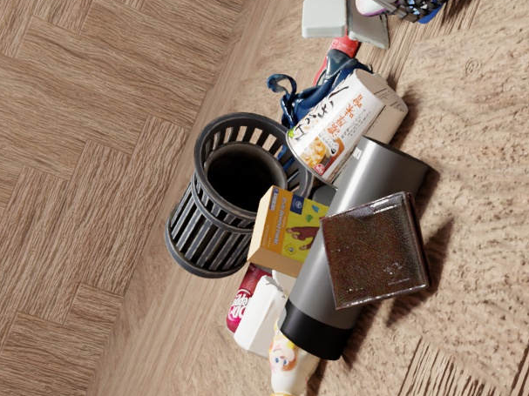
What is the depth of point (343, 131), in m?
0.960
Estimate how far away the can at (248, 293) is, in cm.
119.8
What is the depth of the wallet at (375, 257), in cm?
81.0
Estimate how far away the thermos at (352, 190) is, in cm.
89.5
